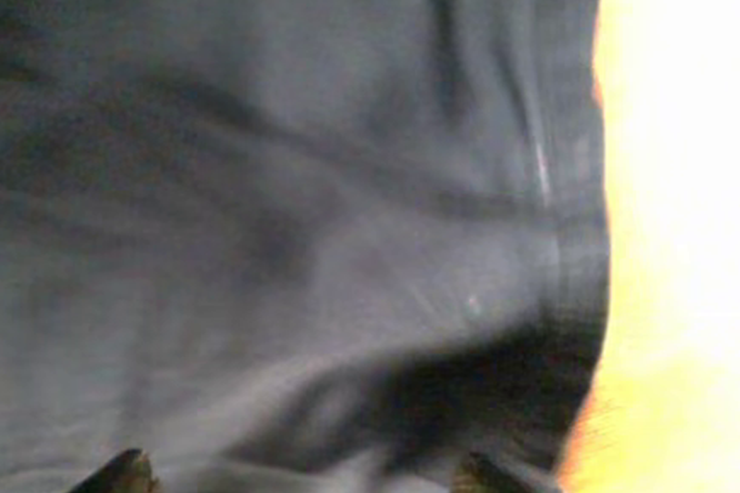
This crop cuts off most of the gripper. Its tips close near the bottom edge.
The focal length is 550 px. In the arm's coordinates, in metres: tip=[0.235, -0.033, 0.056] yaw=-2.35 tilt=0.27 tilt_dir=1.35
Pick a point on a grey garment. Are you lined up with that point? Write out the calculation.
Grey garment: pixel (182, 211)
Going straight down, the gripper lands at: (361, 268)
Gap right in the image ≈ -0.053 m
Gap up in the image ≈ 0.011 m
Image right, in the arm's axes = (cos(yaw), sin(yaw)) = (cos(-2.35), sin(-2.35)) = (-0.703, -0.711)
Image up, in the arm's axes = (-sin(yaw), cos(yaw)) = (0.711, -0.703)
Move = gap right × image right + gap up × image up = -0.053 × (-0.703, -0.711) + 0.011 × (0.711, -0.703) = (0.045, 0.030) m
Target = tip + move = (0.235, -0.033) + (0.045, 0.030) = (0.280, -0.003) m
Distance to move = √(0.045² + 0.030²) = 0.054 m
Lined up (within 0.02 m)? 0.054 ≥ 0.02, so no
